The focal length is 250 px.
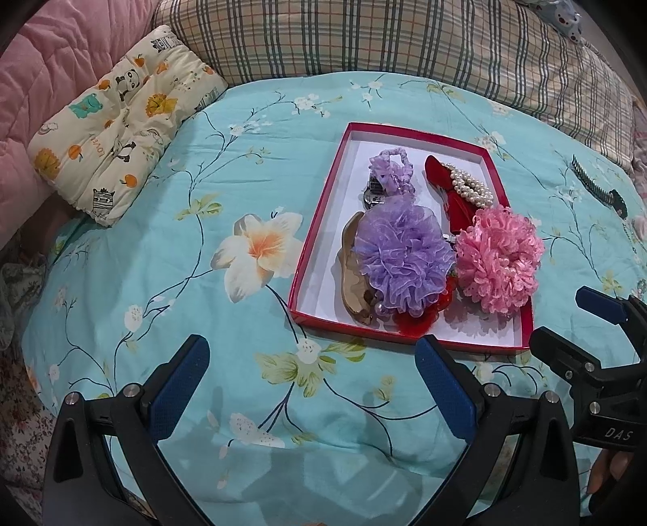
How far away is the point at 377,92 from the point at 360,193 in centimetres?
23.2

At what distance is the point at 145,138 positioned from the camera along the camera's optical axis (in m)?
0.330

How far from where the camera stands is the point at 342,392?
0.498 ft

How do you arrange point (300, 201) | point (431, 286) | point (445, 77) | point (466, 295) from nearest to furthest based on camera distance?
1. point (431, 286)
2. point (466, 295)
3. point (300, 201)
4. point (445, 77)

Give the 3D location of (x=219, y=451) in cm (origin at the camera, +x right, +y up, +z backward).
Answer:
(-6.5, -13.0, -13.0)

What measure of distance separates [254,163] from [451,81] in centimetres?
41.1

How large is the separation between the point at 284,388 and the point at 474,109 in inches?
19.50

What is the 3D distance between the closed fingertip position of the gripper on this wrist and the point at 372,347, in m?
0.061

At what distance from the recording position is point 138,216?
11.26 inches

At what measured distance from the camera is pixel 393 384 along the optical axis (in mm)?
150

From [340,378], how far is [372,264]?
8.0 centimetres

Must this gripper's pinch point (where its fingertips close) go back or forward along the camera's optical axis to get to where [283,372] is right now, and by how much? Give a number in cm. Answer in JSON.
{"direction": "forward", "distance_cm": 3.2}

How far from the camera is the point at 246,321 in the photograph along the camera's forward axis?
7.38 inches

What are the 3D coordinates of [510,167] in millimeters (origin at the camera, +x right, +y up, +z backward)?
(302, 150, -268)

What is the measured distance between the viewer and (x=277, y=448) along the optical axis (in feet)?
0.433

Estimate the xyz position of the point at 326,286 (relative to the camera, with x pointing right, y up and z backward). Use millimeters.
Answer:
(11, -16, -199)

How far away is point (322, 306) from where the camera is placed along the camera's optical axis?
0.190m

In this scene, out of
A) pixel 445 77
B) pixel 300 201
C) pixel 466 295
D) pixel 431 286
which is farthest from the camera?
pixel 445 77

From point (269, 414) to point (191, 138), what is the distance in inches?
16.46

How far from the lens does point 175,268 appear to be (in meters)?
0.226

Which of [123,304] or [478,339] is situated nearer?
[478,339]

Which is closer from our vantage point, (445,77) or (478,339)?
(478,339)

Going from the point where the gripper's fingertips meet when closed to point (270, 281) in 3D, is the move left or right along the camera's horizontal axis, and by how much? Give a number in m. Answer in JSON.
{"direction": "left", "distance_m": 0.034}

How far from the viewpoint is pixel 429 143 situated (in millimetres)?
281

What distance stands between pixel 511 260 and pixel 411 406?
0.136m

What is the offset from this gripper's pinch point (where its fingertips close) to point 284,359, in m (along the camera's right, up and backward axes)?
(-0.020, -0.032, -0.038)

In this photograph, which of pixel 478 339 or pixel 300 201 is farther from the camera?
pixel 300 201
